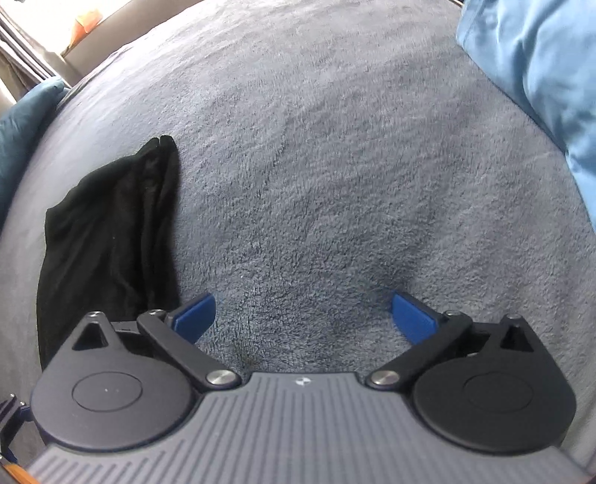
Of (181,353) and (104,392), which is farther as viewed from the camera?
(181,353)

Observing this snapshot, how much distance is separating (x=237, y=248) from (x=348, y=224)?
6.2 centimetres

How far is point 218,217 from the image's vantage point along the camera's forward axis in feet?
0.543

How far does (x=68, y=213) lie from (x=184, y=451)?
29.5 centimetres

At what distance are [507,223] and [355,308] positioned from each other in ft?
0.304

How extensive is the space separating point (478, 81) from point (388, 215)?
14.9 centimetres

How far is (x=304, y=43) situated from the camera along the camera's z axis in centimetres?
24.4

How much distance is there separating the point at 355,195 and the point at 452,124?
8.5 cm

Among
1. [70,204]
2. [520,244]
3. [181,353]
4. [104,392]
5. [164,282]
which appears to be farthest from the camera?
[70,204]

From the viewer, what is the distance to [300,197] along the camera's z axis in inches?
6.13

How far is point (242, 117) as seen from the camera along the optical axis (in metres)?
0.205

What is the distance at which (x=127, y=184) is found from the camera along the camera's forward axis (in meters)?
0.184

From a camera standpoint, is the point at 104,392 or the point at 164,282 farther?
the point at 164,282

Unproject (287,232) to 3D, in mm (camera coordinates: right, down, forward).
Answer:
(-9, -4, 149)

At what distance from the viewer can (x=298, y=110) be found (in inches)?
7.46

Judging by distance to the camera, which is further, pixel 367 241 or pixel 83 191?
pixel 83 191

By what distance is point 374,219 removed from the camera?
0.138 metres

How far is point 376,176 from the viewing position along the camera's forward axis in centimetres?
14.8

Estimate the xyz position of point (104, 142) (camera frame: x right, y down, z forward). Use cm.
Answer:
(-26.8, -13.1, 28.6)

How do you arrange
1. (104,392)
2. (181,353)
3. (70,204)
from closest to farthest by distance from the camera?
(104,392)
(181,353)
(70,204)

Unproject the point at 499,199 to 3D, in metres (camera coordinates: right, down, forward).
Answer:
(0.107, -0.022, 0.124)

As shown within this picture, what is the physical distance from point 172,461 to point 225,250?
0.129 metres

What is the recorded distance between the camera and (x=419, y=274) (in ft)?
0.397
